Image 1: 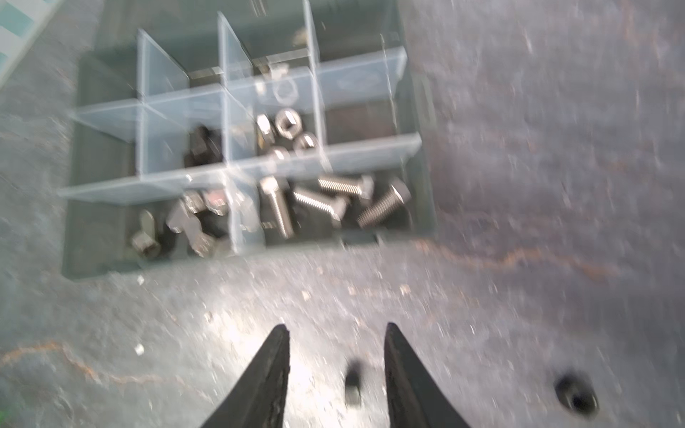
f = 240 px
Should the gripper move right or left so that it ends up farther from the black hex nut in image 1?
left
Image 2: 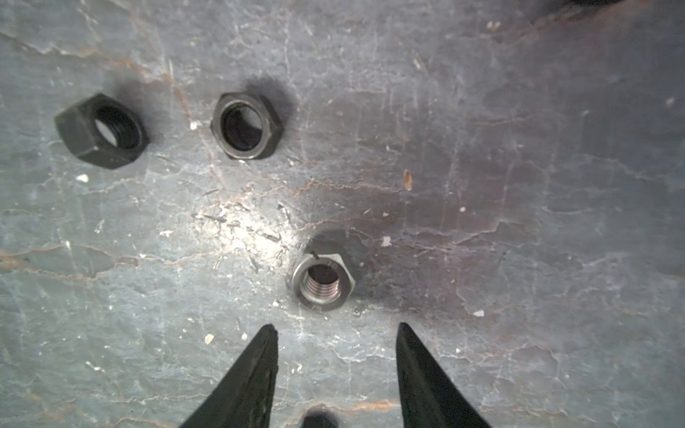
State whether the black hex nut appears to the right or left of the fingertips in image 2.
left
